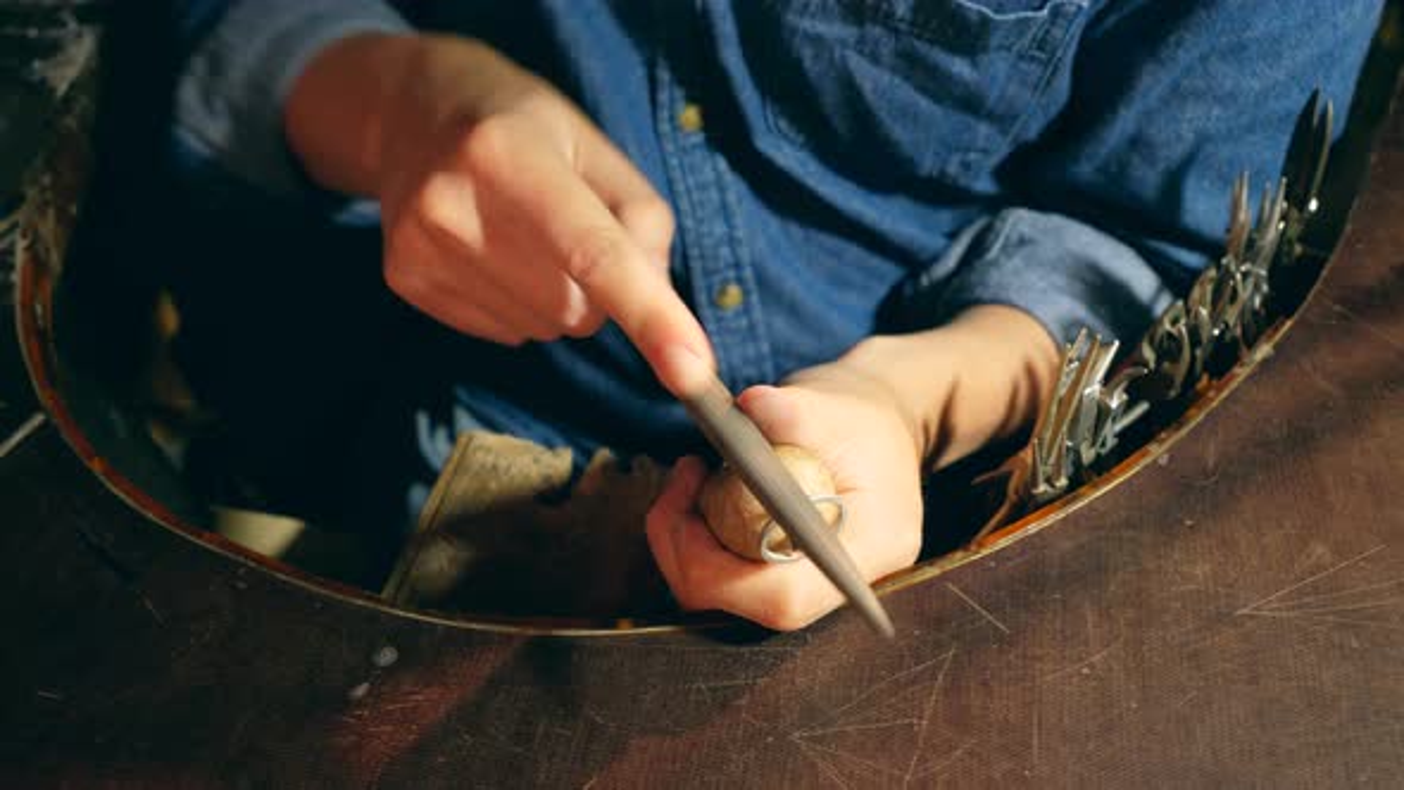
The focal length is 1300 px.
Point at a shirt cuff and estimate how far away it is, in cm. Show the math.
Position in the image: (1038, 279)
Edges: (907, 279), (1164, 284)
Apparent span = √((1164 − 907)² + (284 − 279)²) = 257 px
Actual span ≈ 13.6 cm
Depth = focal length × actual span ÷ apparent span = 1300 × 13.6 ÷ 257 = 68.8 cm
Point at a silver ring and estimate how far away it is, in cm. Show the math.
Position in the image: (795, 553)
Edges: (762, 553), (843, 505)
Apparent span = √((843 − 762)² + (553 − 505)²) = 94 px
Actual span ≈ 3.4 cm
Depth = focal length × actual span ÷ apparent span = 1300 × 3.4 ÷ 94 = 47.0 cm
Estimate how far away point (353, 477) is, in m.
0.827
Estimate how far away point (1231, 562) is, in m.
0.523
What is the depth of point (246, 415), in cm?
84.9
